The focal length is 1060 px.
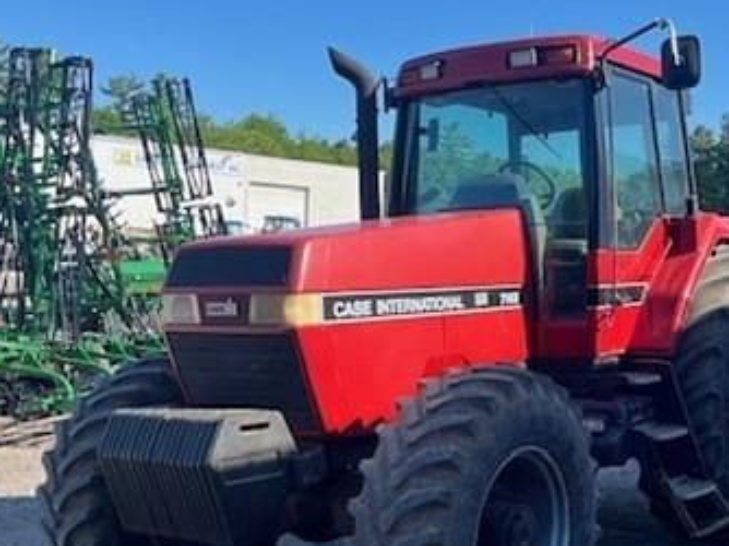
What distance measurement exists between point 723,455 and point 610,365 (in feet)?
2.45

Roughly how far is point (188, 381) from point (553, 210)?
1.85 meters

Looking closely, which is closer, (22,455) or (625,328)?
(625,328)

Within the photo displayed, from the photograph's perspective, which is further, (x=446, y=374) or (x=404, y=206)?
(x=404, y=206)

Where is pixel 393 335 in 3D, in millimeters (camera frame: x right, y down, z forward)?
(112, 235, 4000)

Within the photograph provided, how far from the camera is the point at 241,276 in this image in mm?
3888

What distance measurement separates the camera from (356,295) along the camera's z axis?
3851mm

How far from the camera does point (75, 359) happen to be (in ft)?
34.6

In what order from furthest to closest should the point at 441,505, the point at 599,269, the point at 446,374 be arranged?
1. the point at 599,269
2. the point at 446,374
3. the point at 441,505

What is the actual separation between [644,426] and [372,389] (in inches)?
64.9

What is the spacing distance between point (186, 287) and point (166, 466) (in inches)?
28.4

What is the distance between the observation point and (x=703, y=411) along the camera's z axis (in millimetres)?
4948

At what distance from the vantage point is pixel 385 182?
551cm

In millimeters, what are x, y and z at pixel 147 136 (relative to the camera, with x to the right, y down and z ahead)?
(-2711, -1702, 14045)

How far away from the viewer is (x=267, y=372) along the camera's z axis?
151 inches

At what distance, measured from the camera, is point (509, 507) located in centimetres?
380

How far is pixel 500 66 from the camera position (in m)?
5.01

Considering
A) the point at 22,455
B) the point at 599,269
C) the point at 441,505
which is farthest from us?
the point at 22,455

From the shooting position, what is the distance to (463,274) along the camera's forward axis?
14.1ft

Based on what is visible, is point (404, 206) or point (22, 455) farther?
point (22, 455)

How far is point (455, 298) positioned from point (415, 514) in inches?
45.7

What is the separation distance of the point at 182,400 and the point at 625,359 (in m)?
2.17

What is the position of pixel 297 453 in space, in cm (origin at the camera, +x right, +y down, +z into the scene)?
(-24, 64, 380)
